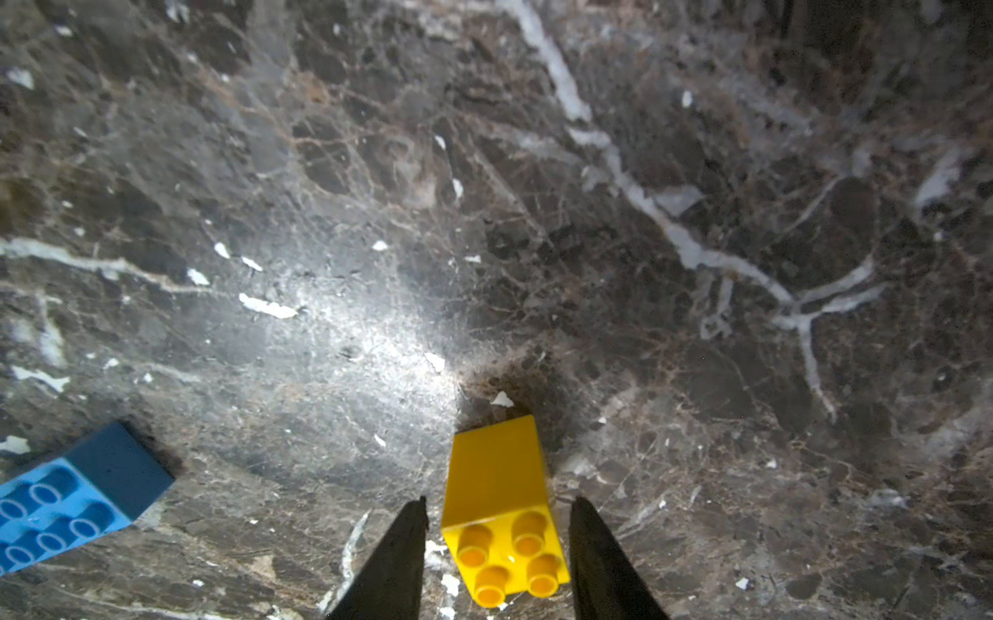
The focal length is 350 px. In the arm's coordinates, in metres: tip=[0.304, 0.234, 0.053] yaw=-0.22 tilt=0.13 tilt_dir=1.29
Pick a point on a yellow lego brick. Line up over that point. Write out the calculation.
Yellow lego brick: pixel (502, 515)
Where the gripper would land: (493, 492)
Gap right in the image ≈ 0.004 m
Gap up in the image ≈ -0.002 m
Image right, in the arm's axes = (cos(yaw), sin(yaw)) = (cos(-0.22), sin(-0.22)) = (0.976, -0.218)
Image up, in the arm's axes = (-sin(yaw), cos(yaw)) = (0.218, 0.976)
Move = gap right × image right + gap up × image up = 0.004 × (0.976, -0.218) + (-0.002) × (0.218, 0.976) = (0.003, -0.003) m
New position = tip + move = (0.304, 0.234) + (0.003, -0.003) = (0.307, 0.231) m
Length of the move = √(0.003² + (-0.003)²) = 0.004 m
Already lined up (within 0.02 m)? 0.004 < 0.02, so yes
